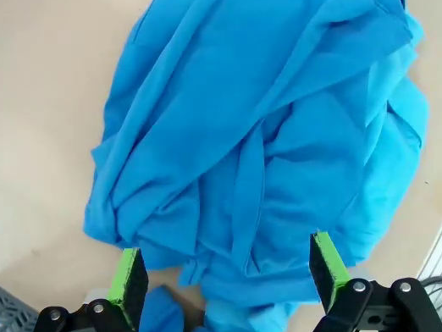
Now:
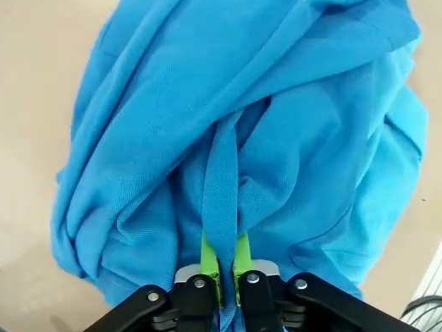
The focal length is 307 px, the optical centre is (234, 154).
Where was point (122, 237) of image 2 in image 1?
[161, 214]
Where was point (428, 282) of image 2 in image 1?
[435, 263]
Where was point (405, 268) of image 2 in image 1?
[409, 245]
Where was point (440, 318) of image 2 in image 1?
out of view
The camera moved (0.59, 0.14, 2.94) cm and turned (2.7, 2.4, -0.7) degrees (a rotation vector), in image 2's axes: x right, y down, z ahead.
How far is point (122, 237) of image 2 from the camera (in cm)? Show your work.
Same point in image 1: (161, 214)
Lens distortion: too large to triangulate
Estimated depth ≈ 15.2 cm
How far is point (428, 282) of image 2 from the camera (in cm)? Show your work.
Same point in image 1: (435, 263)
Lens distortion: too large to triangulate
Estimated depth ≈ 43.2 cm
